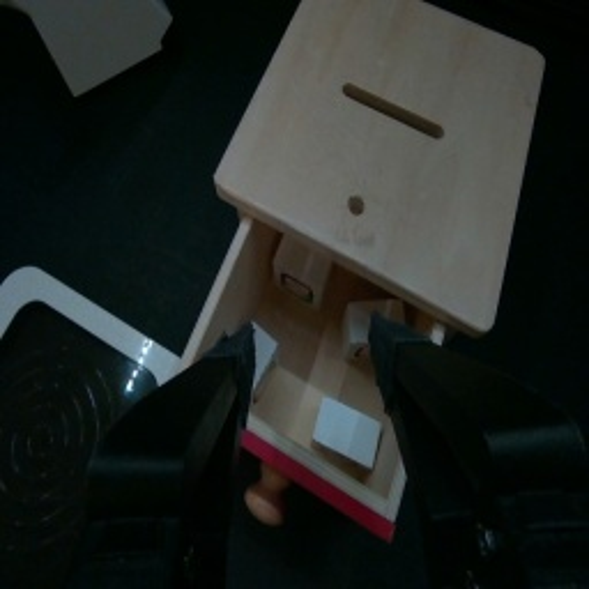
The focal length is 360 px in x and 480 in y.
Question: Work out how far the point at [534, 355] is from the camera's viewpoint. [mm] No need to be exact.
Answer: 281 mm

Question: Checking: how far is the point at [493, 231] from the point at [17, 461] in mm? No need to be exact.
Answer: 308 mm

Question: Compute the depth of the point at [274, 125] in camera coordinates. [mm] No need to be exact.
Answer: 209 mm

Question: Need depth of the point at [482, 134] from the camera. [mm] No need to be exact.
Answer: 207 mm

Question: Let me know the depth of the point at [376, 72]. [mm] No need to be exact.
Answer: 221 mm

